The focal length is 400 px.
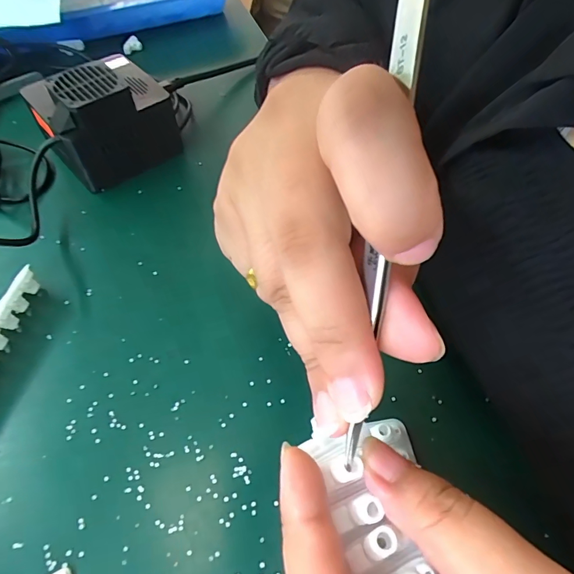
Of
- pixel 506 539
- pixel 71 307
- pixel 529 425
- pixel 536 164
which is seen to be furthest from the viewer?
pixel 71 307

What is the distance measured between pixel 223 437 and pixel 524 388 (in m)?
0.134

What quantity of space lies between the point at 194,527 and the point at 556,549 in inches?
5.46

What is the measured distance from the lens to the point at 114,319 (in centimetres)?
22.7

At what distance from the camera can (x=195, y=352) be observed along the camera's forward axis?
0.712ft

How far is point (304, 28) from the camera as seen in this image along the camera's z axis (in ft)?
0.879

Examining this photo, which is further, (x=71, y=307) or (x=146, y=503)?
(x=71, y=307)

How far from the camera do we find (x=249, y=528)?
6.82 inches

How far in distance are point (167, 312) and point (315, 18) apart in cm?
21.8

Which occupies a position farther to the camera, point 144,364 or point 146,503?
point 144,364

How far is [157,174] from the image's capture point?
28.8 cm

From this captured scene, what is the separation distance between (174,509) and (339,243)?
0.475ft

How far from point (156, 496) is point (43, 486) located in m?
0.050

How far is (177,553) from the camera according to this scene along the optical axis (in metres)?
0.168

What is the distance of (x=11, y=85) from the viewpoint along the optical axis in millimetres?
325

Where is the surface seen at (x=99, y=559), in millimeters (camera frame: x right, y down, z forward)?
(-77, 112, 166)

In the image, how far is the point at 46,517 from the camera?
0.173 m

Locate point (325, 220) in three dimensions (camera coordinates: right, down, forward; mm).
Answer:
(10, -17, 101)

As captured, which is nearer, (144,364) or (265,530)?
(265,530)

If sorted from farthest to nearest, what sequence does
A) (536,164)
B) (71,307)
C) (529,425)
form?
(71,307) → (536,164) → (529,425)

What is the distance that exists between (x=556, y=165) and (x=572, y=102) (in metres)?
0.027

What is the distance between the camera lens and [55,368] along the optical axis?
0.210m

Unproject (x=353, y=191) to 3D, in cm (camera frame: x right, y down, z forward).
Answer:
(1.4, -2.0, 8.6)
